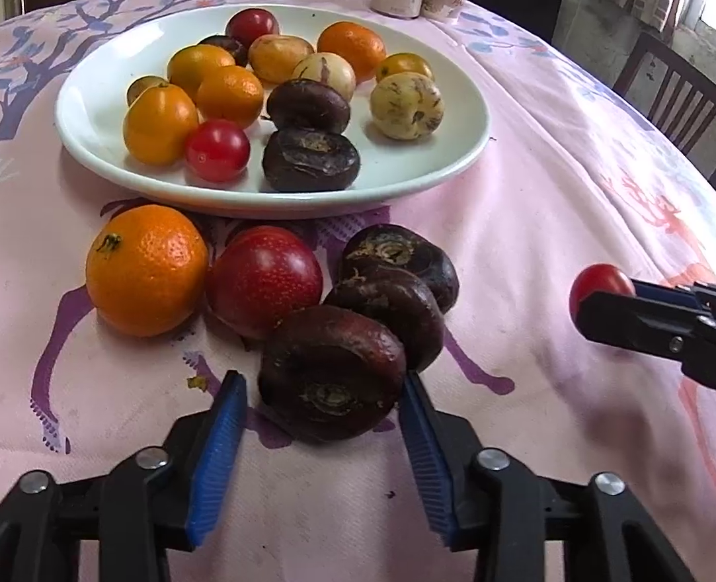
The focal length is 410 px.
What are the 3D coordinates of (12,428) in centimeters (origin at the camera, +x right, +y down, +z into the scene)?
(-11.8, 4.9, 9.7)

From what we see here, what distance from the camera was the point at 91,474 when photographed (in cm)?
9.9

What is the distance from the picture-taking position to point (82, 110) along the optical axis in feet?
0.55

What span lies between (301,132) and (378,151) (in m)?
0.06

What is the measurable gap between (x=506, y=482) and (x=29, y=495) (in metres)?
0.10

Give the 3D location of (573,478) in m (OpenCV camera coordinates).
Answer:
(0.083, 0.071, 0.127)

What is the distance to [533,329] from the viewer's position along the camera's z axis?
0.553 feet

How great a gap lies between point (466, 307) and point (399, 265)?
0.04 meters

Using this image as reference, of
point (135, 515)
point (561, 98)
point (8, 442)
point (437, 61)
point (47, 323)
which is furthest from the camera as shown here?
point (561, 98)

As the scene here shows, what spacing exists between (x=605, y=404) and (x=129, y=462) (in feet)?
0.57

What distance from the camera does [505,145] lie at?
0.26 m

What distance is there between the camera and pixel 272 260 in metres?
0.12

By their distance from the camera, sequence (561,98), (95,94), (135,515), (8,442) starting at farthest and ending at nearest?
(561,98), (95,94), (8,442), (135,515)

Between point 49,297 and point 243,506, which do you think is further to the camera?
point 49,297

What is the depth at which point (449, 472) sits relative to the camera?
0.255 ft

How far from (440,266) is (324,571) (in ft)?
0.37

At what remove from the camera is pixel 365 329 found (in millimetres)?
109

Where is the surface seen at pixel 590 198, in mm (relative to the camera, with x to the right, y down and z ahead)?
(162, -62, 243)

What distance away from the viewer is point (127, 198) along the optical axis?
0.545ft

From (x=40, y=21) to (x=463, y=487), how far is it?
0.62 metres

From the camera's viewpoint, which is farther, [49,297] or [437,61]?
[437,61]

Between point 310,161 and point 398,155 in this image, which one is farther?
point 398,155

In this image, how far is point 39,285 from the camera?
0.432 ft
